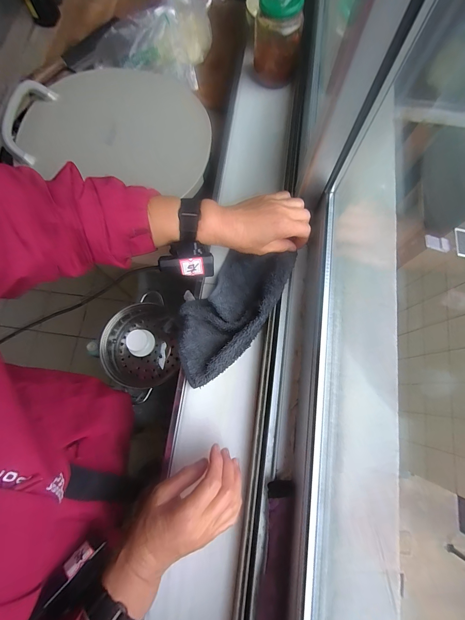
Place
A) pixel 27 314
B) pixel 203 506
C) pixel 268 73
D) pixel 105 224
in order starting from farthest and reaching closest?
pixel 27 314, pixel 268 73, pixel 105 224, pixel 203 506

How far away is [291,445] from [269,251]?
10.25 inches

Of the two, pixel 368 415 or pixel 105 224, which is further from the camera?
pixel 368 415

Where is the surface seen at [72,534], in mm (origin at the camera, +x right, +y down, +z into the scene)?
(-176, 247, 317)

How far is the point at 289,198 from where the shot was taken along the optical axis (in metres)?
0.39

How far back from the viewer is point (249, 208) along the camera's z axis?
36.7 centimetres

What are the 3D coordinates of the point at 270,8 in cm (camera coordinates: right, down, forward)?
(6.1, -47.9, 45.9)

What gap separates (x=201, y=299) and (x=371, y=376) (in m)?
0.29

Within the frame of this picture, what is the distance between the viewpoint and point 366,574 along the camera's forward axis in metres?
0.38

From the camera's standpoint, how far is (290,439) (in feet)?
1.25

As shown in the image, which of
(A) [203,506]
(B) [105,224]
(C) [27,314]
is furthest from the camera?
(C) [27,314]

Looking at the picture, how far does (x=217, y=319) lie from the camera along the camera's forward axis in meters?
0.43

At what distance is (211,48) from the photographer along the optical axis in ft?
2.40

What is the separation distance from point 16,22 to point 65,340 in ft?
6.67

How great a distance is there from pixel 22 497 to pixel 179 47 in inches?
33.38

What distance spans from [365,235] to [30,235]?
39.0 centimetres

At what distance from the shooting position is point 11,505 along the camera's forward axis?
0.17m

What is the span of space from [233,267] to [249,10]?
0.50 meters

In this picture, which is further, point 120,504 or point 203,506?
point 120,504

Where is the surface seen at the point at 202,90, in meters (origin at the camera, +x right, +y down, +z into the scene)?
(-0.079, -0.581, 0.763)

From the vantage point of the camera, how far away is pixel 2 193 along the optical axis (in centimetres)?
25.8

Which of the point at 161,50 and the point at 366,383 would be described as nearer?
the point at 366,383

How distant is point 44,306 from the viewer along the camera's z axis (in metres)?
1.43
